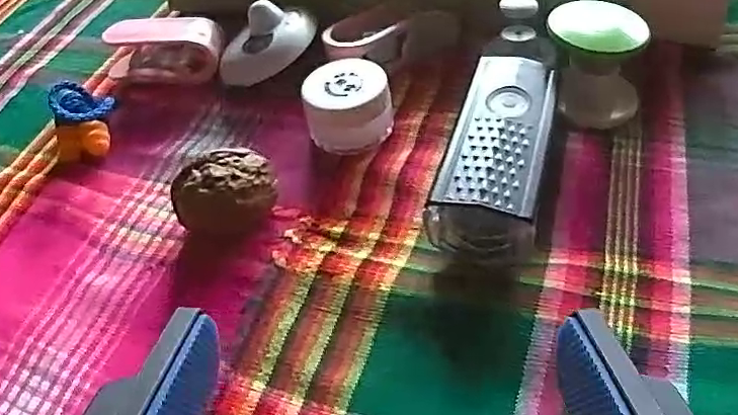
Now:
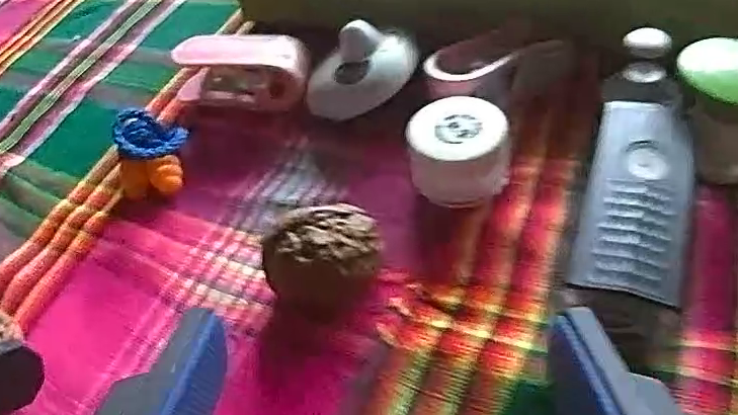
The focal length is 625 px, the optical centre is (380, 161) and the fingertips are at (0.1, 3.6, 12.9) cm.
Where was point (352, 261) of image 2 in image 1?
[245, 191]
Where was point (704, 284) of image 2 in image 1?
[572, 212]
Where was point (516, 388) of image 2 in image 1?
[390, 298]
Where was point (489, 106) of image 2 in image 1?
[373, 66]
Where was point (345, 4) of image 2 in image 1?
out of view
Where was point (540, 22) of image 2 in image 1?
out of view
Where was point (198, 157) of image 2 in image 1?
[125, 124]
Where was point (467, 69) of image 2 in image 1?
[359, 37]
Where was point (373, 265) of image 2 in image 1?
[265, 198]
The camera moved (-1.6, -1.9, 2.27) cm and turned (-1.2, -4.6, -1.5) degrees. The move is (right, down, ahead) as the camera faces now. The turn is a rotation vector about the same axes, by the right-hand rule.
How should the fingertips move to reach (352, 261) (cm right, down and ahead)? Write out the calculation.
Same point in image 1: (245, 191)
Lens distortion: small
With the camera's turn undone = (245, 191) rotated by (1.2, 4.6, 1.5) degrees = (296, 175)
Disparity in y = 175 - 261 = -86 px
Pixels from centre = 175 - 161 = 14 px
Depth = (focal length * move down - pixels from centre * move ahead) / disparity = (625 * (-1.9) - 14 * 2.27) / (-86) = (-1187.5 - 31.78) / (-86) = -1219.28 / (-86) = 14.2 cm
Right of the camera = (x - centre x) * depth / focal length = (352 - 380) * 14.2 / 625 = -0.6 cm
Down from the camera = (y - centre y) * depth / focal length = (261 - 161) * 14.2 / 625 = 2.3 cm
Offset = (right, down, depth) - fingertips = (-0.6, 2.3, 14.2) - (0.1, 3.6, 12.9) = (-0.7, -1.3, 1.3) cm
Is that point where the fingertips would close? no
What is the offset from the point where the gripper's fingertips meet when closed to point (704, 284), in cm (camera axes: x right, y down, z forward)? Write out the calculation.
Same point in image 1: (572, 212)
Lens distortion: too large to triangulate
Depth ~ 14.1 cm
Right of the camera ~ 8.2 cm
Down from the camera ~ 3.1 cm
Offset = (right, down, depth) - fingertips = (8.2, 3.1, 14.1) - (0.1, 3.6, 12.9) = (8.1, -0.5, 1.2) cm
Is that point where the fingertips would close? no
